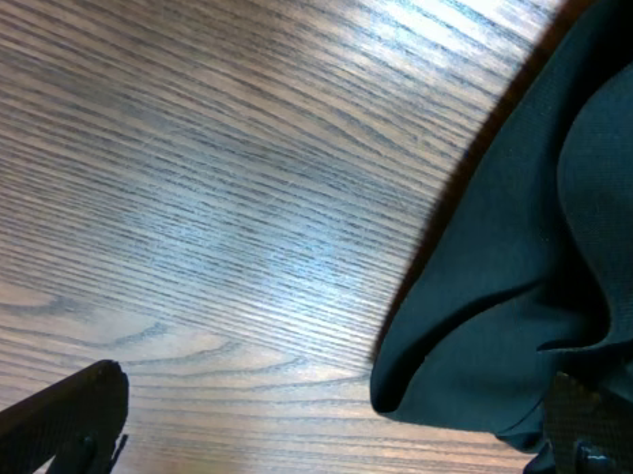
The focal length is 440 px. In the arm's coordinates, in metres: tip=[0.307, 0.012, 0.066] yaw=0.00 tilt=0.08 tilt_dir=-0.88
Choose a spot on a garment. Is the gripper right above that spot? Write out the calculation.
Garment: pixel (596, 277)
Where the gripper would land: (327, 220)
Offset right in the picture ≈ 0.103 m
Offset up in the picture ≈ -0.021 m
Picture right, in the arm's axes = (cos(yaw), sin(yaw)) = (cos(0.00), sin(0.00)) = (1.000, 0.000)
Picture up, in the arm's axes = (-sin(yaw), cos(yaw)) = (0.000, 1.000)
Move = offset right * picture right + offset up * picture up = 0.103 * (1.000, 0.000) + (-0.021) * (0.000, 1.000) = (0.103, -0.021) m
Goal = tip + move = (0.307, 0.012) + (0.103, -0.021) = (0.410, -0.009) m
Length of the move = sqrt(0.103^2 + (-0.021)^2) = 0.105 m
Lined up (within 0.02 m)? 0.105 >= 0.02, so no
